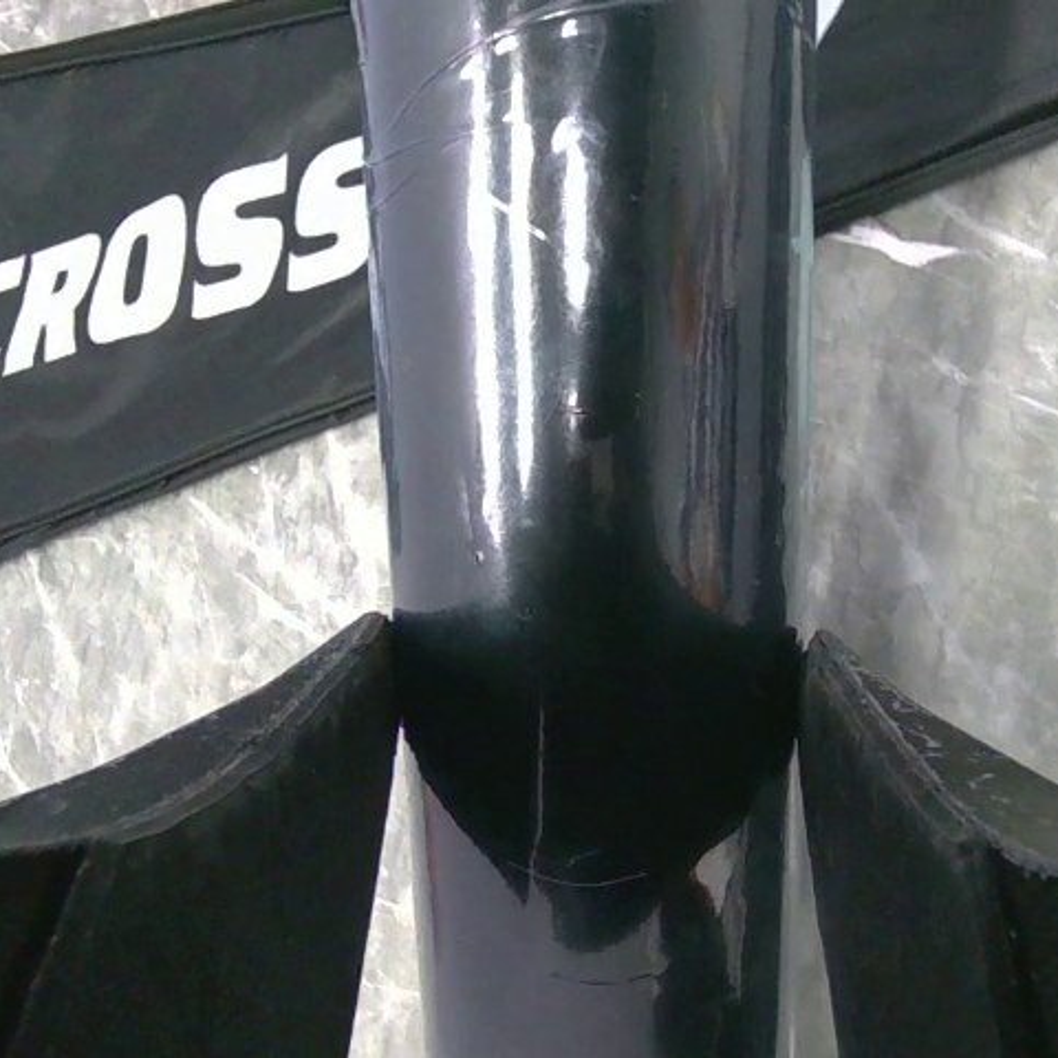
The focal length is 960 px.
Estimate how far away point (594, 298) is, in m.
0.11
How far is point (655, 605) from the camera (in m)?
0.12
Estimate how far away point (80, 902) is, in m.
0.06
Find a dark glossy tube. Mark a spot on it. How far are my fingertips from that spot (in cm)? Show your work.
Where the fingertips would meet: pixel (608, 646), depth ≈ 14.9 cm
Dark glossy tube: pixel (583, 126), depth ≈ 11.0 cm
Forward = object depth − fingertip depth = 11.0 − 14.9 = -3.9 cm
Right of the fingertips ≈ -0.1 cm
Down from the fingertips ≈ -6.5 cm
Straight-line distance = √(forward² + right² + down²) = √((-3.9)² + (-0.1)² + (-6.5)²) = 7.6 cm
